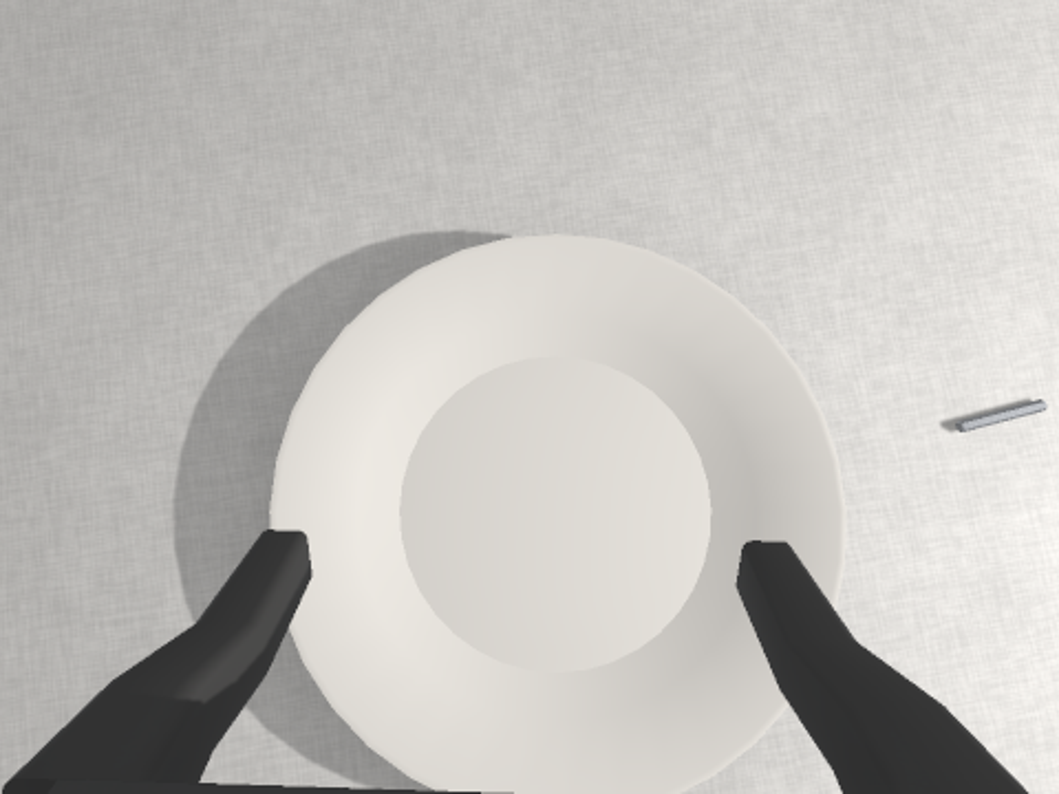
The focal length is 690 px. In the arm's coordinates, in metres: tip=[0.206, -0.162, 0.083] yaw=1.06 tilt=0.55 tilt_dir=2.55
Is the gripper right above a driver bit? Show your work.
Driver bit: at (1000, 415)
Where the gripper would land: (505, 522)
Offset right in the image ~ 0.231 m
Offset up in the image ~ 0.053 m
Image right, in the arm's axes = (cos(yaw), sin(yaw)) = (cos(1.06), sin(1.06)) = (0.489, 0.872)
Image up, in the arm's axes = (-sin(yaw), cos(yaw)) = (-0.872, 0.489)
Move = offset right * image right + offset up * image up = 0.231 * (0.489, 0.872) + 0.053 * (-0.872, 0.489) = (0.067, 0.227) m
Goal = tip + move = (0.206, -0.162) + (0.067, 0.227) = (0.273, 0.065) m
Distance to move = sqrt(0.067**2 + 0.227**2) = 0.237 m
Lined up (within 0.02 m)? 0.237 >= 0.02, so no
